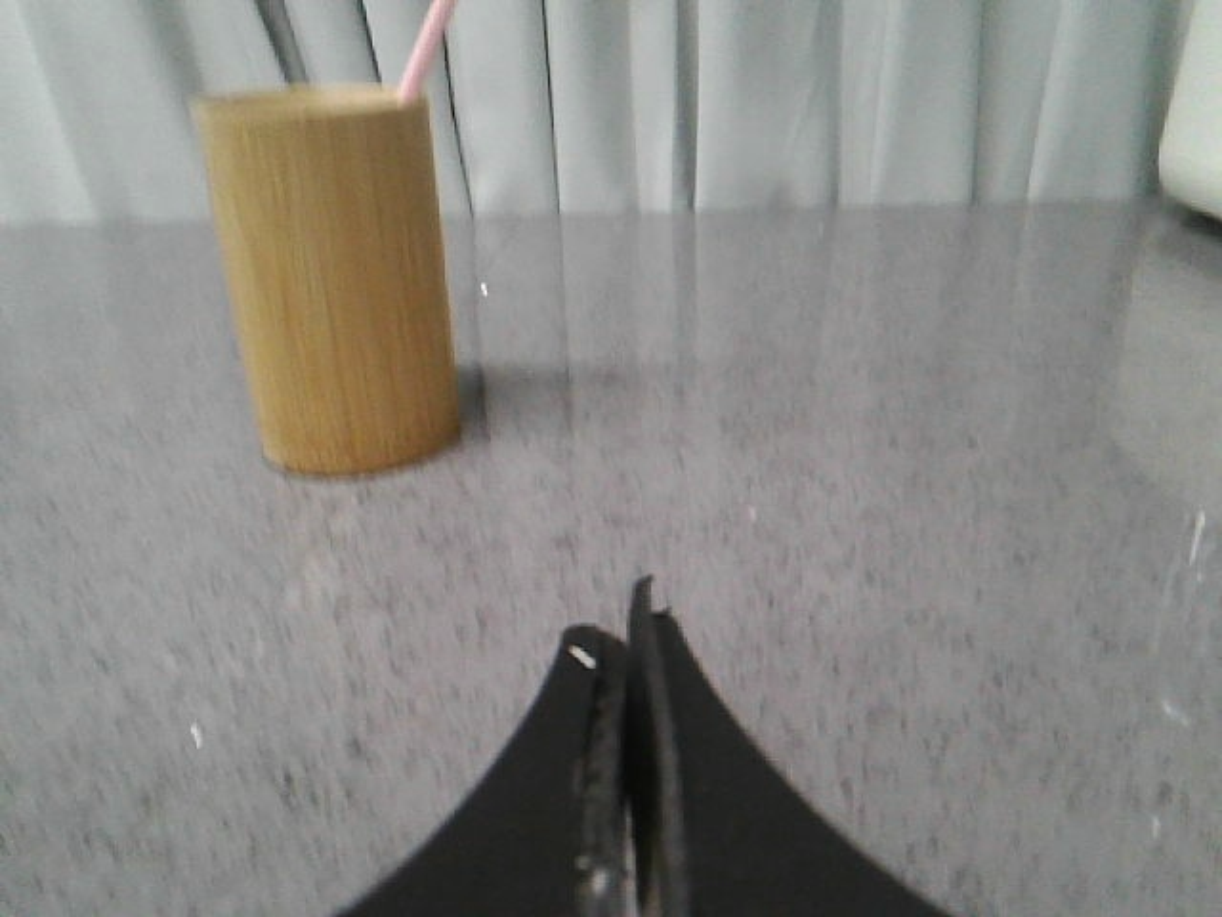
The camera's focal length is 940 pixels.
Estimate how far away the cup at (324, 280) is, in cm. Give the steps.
Physical size ~ 7.6 cm
Edge pixels: (230, 291), (443, 267)
Size in pixels = sqrt((443 - 230)**2 + (291 - 267)**2) = 214 px
Distance = focal length * physical size / size in pixels = 940 * 7.6 / 214 = 33.4 cm
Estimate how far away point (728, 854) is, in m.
0.067
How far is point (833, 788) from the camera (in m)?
0.215
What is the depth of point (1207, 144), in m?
0.583
